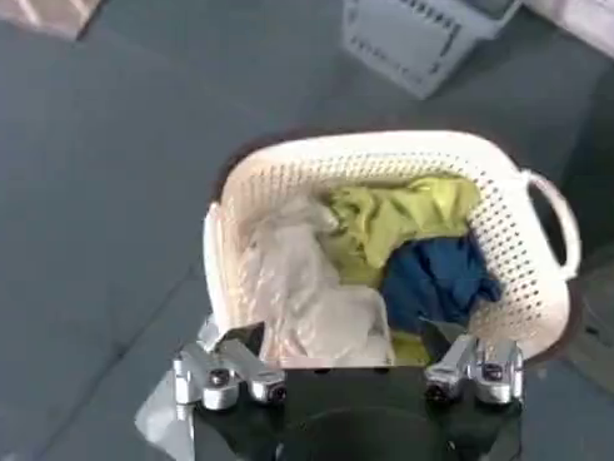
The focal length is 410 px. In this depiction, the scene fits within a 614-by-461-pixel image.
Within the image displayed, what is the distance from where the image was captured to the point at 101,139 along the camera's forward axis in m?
0.637

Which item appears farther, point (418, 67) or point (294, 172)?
point (418, 67)

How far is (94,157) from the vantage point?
62.5 centimetres

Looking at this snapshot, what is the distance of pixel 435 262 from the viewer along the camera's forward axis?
53.2 centimetres

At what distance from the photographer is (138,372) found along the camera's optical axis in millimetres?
523

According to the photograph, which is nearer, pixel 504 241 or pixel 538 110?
pixel 504 241

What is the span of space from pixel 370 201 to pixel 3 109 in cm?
57.3

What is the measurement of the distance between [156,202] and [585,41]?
0.925 m

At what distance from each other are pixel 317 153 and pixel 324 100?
0.932ft

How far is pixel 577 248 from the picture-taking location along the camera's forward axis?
441 mm

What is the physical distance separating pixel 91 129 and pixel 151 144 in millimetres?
93

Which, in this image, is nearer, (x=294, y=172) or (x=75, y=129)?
(x=294, y=172)

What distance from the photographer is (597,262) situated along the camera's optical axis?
508mm

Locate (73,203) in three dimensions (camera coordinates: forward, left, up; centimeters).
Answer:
(59.6, 33.1, 3.8)

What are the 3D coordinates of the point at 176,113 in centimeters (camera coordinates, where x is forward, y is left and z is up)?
(67.0, 20.8, 18.8)

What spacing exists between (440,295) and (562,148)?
43.8 centimetres

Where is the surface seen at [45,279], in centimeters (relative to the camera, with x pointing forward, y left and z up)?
(55.4, 34.3, -6.5)

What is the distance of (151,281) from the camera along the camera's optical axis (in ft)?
1.859

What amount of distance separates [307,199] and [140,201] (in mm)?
252

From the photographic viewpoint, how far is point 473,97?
0.767 meters

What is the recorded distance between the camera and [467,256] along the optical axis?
53.4 cm
